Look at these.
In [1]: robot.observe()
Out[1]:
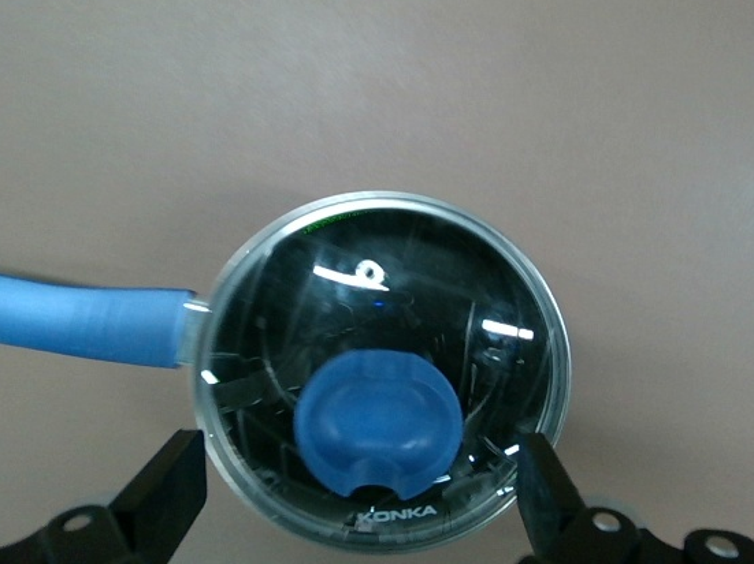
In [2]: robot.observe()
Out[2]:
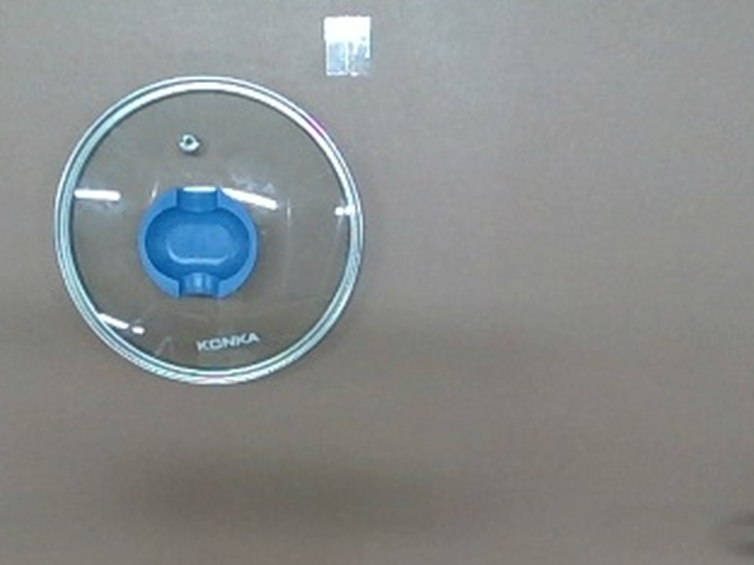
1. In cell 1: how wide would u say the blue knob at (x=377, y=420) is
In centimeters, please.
I'd estimate 6.1cm.
